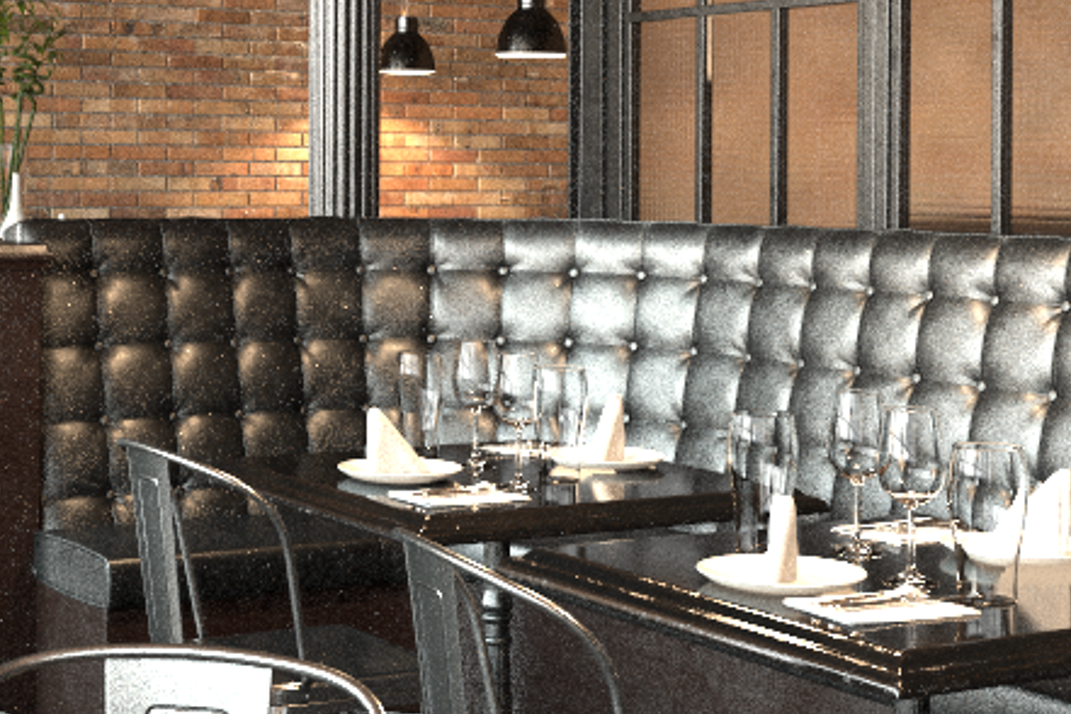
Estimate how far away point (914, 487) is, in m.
2.973
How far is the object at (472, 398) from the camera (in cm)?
416.3
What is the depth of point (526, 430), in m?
3.840
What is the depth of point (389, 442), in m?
3.942
